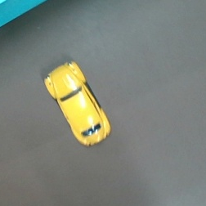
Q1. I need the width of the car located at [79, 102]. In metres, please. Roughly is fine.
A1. Roughly 0.04 metres

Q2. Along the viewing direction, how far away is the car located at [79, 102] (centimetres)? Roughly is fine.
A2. Roughly 38 centimetres

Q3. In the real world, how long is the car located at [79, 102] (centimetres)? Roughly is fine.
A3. Roughly 11 centimetres

